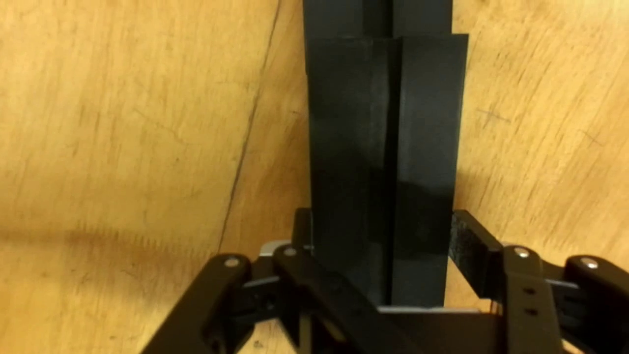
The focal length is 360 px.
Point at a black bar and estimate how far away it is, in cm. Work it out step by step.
Pixel: (433, 53)
Edges: (397, 167), (455, 171)
Apparent size = sqrt((455 - 397)^2 + (171 - 167)^2) = 58 px
Physical size ≈ 2.5 cm
Depth = focal length * physical size / apparent size = 360 * 2.5 / 58 = 15.5 cm
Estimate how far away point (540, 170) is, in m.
0.183
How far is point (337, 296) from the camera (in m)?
0.092
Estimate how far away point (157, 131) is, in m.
0.174
